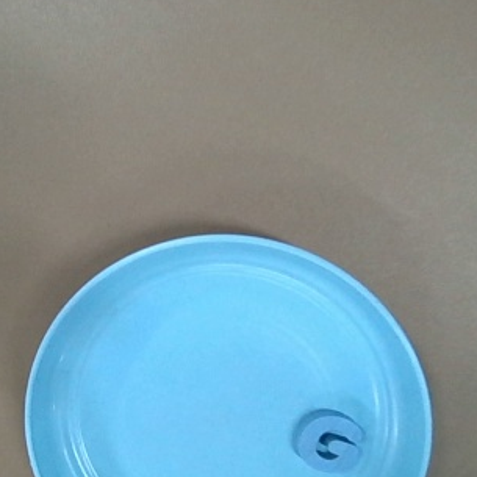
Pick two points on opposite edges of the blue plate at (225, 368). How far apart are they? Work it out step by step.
Actual size ≈ 19.3 cm
Opposite edges: (40, 351), (427, 458)
Size in the image = √((427 − 40)² + (458 − 351)²) = 402 px
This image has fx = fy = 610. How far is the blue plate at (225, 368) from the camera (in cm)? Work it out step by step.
Distance = focal length × actual size ÷ size in the image = 610 × 19.3 ÷ 402 = 29.3 cm
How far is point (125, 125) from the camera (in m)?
0.293
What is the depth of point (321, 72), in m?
0.278
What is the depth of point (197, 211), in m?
0.298
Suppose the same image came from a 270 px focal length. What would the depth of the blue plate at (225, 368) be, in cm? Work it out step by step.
Distance = focal length × actual size ÷ size in the image = 270 × 19.3 ÷ 402 = 13.0 cm
